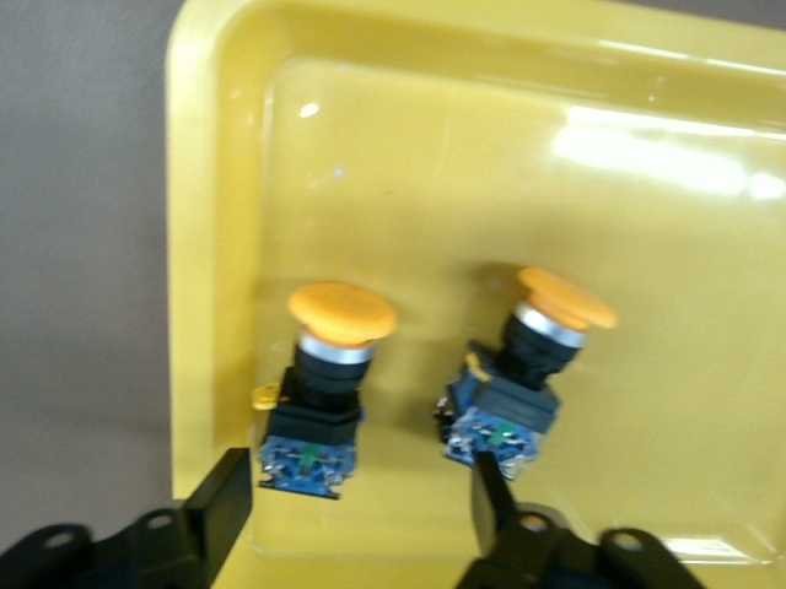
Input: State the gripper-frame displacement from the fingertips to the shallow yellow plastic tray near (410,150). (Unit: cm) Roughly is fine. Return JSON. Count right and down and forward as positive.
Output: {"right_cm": 2, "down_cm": -11, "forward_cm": 3}
